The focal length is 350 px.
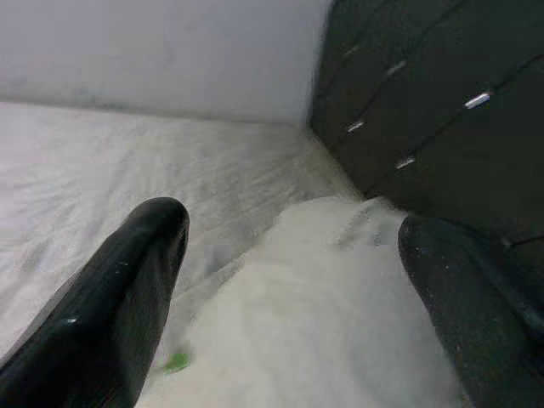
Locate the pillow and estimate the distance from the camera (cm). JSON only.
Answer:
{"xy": [324, 306], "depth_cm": 38.4}

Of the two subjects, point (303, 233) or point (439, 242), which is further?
point (303, 233)

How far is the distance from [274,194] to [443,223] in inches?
32.20

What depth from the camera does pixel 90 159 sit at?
0.91 meters

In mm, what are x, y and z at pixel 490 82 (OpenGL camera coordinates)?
(349, 191, -540)

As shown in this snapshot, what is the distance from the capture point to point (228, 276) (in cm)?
63.1

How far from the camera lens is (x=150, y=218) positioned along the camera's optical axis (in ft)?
0.28

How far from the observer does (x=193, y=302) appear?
56.7 centimetres

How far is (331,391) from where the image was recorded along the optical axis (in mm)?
305

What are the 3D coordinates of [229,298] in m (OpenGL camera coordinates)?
(-0.052, -0.119, -0.427)

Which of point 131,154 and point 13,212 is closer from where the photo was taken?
point 13,212

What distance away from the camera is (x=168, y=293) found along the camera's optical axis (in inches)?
3.61

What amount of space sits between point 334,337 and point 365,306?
62 millimetres

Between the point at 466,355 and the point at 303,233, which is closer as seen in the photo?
the point at 466,355

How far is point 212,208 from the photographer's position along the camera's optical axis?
807mm

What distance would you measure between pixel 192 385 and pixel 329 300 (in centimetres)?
16.8

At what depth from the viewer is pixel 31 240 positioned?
62.5 centimetres

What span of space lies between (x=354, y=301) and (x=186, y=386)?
19.9cm
